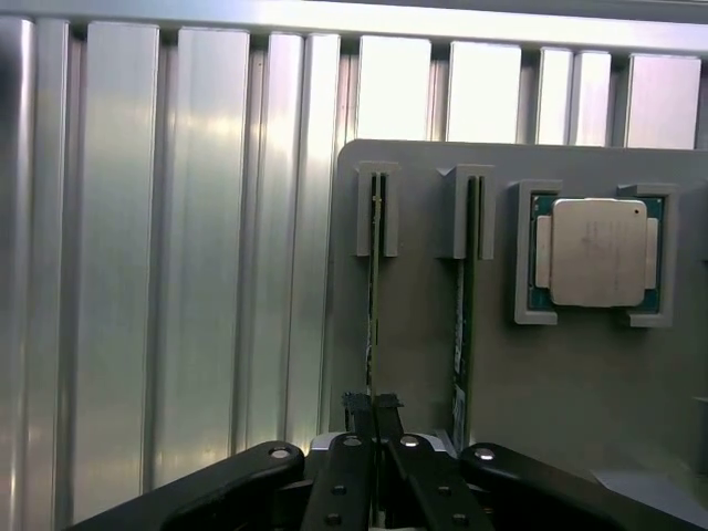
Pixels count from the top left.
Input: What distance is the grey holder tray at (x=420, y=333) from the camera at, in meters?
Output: 0.187 meters
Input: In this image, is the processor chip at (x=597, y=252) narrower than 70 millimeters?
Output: yes
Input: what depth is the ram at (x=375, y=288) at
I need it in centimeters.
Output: 16.4 centimeters
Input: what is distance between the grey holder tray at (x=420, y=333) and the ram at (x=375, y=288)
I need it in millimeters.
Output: 37 millimeters
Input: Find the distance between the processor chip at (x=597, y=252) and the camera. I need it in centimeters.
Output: 17.1 centimeters
